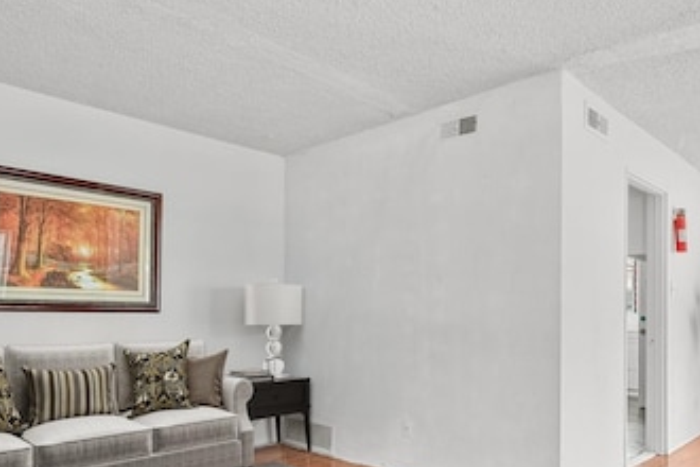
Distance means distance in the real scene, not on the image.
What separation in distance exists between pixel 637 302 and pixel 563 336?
153 inches

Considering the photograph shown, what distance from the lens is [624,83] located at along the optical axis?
3624 mm

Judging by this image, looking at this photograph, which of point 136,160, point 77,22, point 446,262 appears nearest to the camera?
point 77,22

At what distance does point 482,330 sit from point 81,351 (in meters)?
2.68

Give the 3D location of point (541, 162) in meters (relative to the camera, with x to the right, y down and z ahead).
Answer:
(1.19, -0.42, 3.47)

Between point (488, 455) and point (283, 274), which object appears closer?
point (488, 455)

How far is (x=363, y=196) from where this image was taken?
15.6 feet

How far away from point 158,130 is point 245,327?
174 cm

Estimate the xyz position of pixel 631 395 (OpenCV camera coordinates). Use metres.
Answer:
(3.76, 2.16, 6.98)

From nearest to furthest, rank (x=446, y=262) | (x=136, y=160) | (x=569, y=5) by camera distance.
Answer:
1. (x=569, y=5)
2. (x=446, y=262)
3. (x=136, y=160)

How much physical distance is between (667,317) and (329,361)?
2.93 metres

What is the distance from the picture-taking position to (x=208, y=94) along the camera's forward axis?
14.1ft

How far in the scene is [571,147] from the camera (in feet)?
11.4

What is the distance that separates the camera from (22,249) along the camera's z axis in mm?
4208

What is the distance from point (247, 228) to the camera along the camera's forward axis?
5.35 metres

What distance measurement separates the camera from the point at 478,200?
151 inches

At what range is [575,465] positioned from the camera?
10.6ft

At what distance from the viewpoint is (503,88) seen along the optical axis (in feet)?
12.4

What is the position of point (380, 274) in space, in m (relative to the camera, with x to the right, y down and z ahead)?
(0.27, 0.35, 4.51)

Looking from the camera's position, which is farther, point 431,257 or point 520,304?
point 431,257

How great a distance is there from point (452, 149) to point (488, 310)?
1.17 metres

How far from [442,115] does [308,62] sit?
3.40 ft
